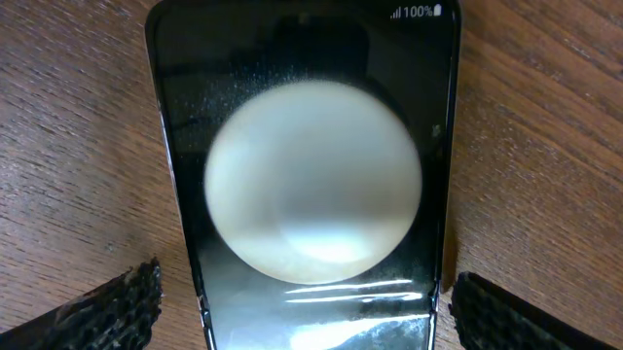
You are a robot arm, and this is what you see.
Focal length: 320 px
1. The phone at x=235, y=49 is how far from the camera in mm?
From the lens, the phone at x=235, y=49 is about 76 millimeters away.
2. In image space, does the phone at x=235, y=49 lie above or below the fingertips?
In the image, the phone at x=235, y=49 is above the fingertips.
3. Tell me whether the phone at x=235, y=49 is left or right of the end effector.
The side of the gripper that the phone at x=235, y=49 is on is the left.
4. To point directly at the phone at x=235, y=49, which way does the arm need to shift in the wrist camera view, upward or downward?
Pointing the TCP at the phone at x=235, y=49 means moving it in the image up.
